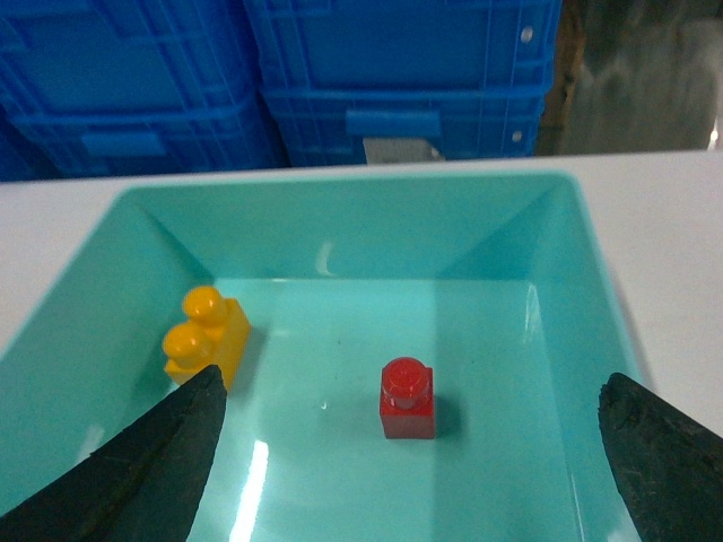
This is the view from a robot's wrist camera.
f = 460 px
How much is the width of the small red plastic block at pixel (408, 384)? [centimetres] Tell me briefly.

Somewhere near 3.0 cm.

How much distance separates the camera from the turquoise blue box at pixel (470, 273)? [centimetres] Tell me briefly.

34.4 cm.

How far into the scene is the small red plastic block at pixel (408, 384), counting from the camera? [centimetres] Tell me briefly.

Approximately 24.2 cm.

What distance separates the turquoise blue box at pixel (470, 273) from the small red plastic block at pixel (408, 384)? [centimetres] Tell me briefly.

Looks like 13.1 cm.

